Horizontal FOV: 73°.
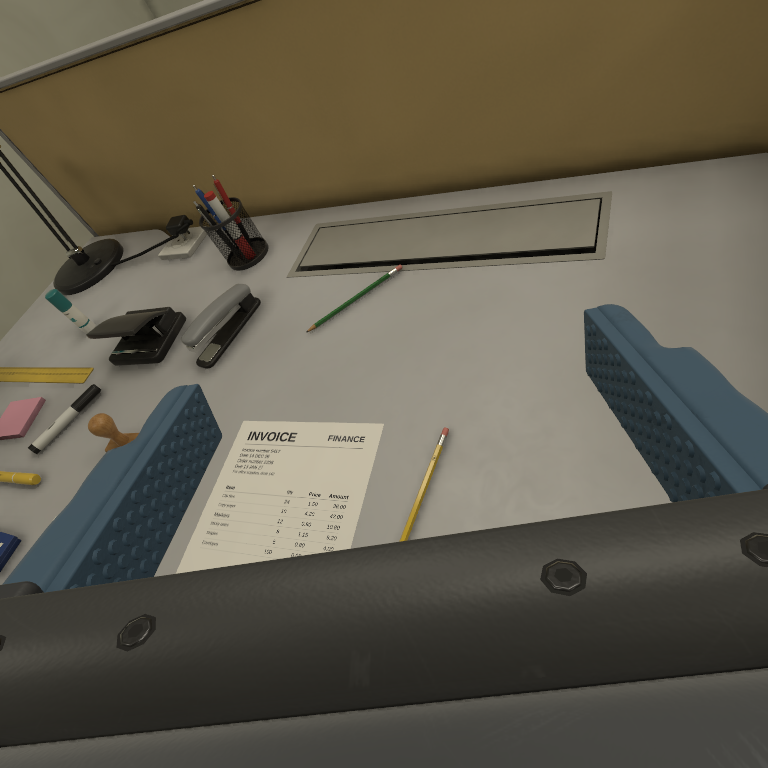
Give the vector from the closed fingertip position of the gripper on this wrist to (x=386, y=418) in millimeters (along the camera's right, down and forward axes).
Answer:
(1, 44, 477)

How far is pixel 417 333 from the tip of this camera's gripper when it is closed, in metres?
0.552

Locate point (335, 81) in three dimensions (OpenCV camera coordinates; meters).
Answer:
(-0.074, -0.460, 0.792)

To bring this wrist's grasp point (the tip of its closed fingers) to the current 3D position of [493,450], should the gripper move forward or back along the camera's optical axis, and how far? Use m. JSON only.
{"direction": "forward", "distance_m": 0.402}

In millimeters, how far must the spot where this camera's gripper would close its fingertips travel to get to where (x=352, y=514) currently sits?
439

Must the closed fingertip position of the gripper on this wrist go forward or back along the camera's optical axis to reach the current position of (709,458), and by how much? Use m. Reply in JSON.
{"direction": "back", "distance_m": 0.068}

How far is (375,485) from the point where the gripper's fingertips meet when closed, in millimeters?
441

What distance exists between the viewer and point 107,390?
0.864 m

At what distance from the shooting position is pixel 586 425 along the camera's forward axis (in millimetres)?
536

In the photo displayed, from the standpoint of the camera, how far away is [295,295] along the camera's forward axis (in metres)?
0.845

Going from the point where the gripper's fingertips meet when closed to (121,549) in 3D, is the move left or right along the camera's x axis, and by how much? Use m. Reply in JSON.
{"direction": "left", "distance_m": 0.056}

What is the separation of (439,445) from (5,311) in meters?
1.999

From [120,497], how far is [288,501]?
509mm

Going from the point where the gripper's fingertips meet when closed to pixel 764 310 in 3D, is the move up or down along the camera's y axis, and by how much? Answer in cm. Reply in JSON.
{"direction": "up", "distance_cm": 7.5}

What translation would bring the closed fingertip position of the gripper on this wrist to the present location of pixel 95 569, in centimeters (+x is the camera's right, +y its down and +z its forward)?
(-5.7, 3.8, -5.3)

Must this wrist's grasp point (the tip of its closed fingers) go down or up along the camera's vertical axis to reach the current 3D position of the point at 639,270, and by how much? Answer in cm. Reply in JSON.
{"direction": "up", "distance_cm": 13.6}

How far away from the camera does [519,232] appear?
75.0 cm

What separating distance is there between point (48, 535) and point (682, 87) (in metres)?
0.824

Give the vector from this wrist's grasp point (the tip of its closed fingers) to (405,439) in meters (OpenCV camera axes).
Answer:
(0.023, 0.066, 0.449)

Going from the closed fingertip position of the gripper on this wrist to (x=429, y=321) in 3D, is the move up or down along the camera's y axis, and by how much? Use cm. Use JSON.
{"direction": "up", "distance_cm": 8.2}
